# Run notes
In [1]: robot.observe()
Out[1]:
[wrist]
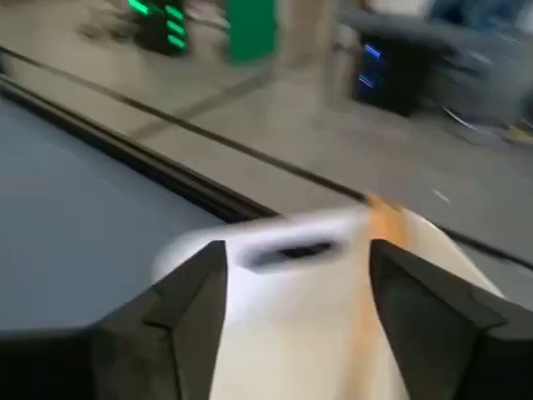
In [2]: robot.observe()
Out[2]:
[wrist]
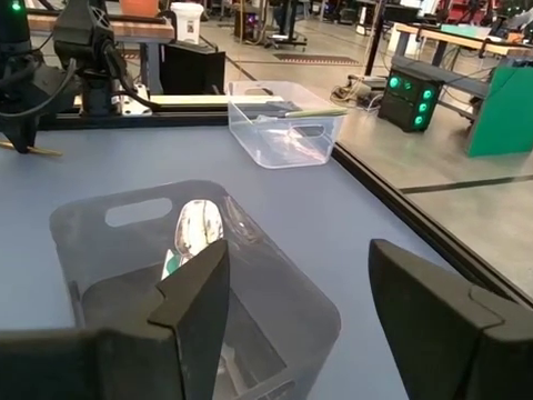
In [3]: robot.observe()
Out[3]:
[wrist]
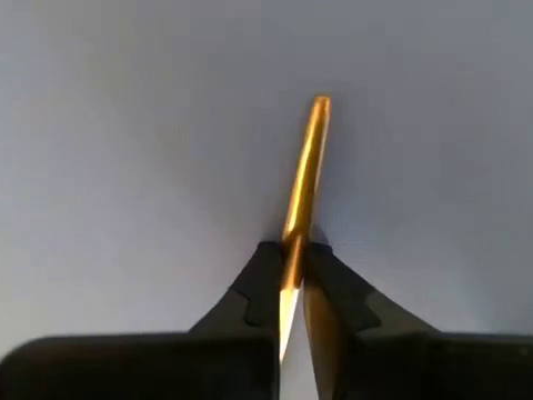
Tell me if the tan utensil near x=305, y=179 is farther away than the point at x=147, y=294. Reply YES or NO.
NO
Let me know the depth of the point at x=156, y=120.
Looking through the camera, the point at x=156, y=120 is about 0.09 m away.
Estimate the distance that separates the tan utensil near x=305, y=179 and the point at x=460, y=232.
The segment joining the tan utensil near x=305, y=179 and the point at x=460, y=232 has a length of 0.05 m.
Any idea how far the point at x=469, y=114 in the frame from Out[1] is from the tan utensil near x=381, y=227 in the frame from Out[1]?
The actual distance between the point at x=469, y=114 in the frame from Out[1] and the tan utensil near x=381, y=227 in the frame from Out[1] is close to 3.06 m.
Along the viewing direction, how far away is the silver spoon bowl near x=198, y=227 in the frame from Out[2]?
Seen from the camera, the silver spoon bowl near x=198, y=227 in the frame from Out[2] lies at a depth of 0.30 m.
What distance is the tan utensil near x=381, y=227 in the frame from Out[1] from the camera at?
The image puts the tan utensil near x=381, y=227 in the frame from Out[1] at a depth of 0.20 m.
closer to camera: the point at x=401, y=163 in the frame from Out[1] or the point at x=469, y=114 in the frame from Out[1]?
Of the point at x=401, y=163 in the frame from Out[1] and the point at x=469, y=114 in the frame from Out[1], the lower depth value goes to the point at x=401, y=163 in the frame from Out[1].
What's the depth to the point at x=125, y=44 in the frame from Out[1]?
The point at x=125, y=44 in the frame from Out[1] lies at roughly 3.53 m from the camera.
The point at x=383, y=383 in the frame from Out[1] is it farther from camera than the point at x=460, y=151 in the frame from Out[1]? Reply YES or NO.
NO
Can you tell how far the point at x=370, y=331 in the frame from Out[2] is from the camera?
The scene depth at the point at x=370, y=331 in the frame from Out[2] is 0.30 m.
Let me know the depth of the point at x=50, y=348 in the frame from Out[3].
The point at x=50, y=348 in the frame from Out[3] sits 0.04 m from the camera.
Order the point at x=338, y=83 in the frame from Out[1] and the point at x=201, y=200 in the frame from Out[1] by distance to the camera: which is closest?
Between the point at x=201, y=200 in the frame from Out[1] and the point at x=338, y=83 in the frame from Out[1], the nearer to the camera turns out to be the point at x=201, y=200 in the frame from Out[1].
